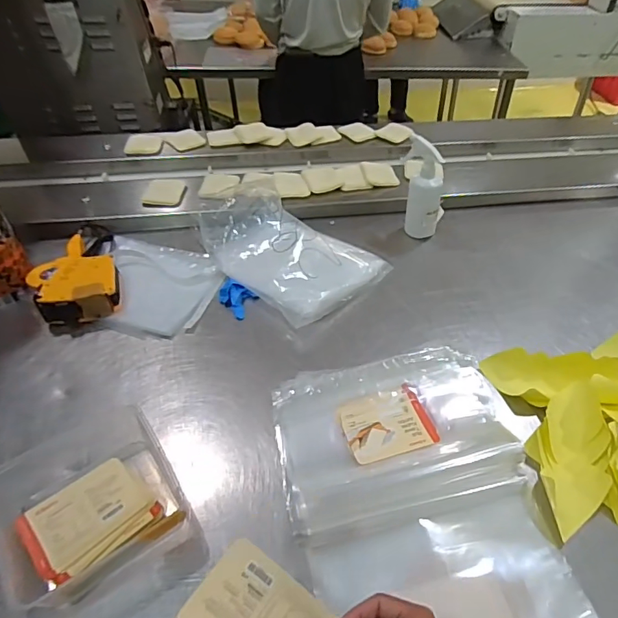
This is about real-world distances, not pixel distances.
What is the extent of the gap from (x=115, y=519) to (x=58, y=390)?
269mm

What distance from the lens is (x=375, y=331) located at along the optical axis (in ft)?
2.812

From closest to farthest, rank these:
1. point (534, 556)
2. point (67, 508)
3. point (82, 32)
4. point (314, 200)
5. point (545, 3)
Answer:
point (534, 556)
point (67, 508)
point (314, 200)
point (82, 32)
point (545, 3)

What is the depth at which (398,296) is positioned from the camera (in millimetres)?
932

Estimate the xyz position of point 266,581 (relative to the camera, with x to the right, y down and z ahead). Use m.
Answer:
(-0.037, 0.253, 0.432)

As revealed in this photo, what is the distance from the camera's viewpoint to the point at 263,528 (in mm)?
610

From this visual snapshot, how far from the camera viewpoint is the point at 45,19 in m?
1.220

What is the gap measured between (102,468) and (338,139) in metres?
0.993

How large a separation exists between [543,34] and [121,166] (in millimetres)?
1977

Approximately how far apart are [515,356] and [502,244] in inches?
15.03

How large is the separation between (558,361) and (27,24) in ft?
4.625

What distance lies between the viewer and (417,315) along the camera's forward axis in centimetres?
88.4

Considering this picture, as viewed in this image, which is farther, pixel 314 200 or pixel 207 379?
pixel 314 200

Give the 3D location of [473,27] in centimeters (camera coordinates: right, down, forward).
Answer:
(79.0, -133.1, 217.0)

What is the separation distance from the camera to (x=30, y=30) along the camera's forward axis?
1234 millimetres

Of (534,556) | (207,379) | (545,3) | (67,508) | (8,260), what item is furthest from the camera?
(545,3)

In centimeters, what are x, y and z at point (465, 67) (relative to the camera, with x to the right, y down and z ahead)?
(78.4, -119.1, 225.9)

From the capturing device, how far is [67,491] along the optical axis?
0.646 m

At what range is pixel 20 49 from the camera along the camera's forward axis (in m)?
1.251

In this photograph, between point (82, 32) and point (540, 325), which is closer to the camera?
point (540, 325)

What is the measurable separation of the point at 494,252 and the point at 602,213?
0.358m

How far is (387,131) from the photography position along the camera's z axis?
130.6cm
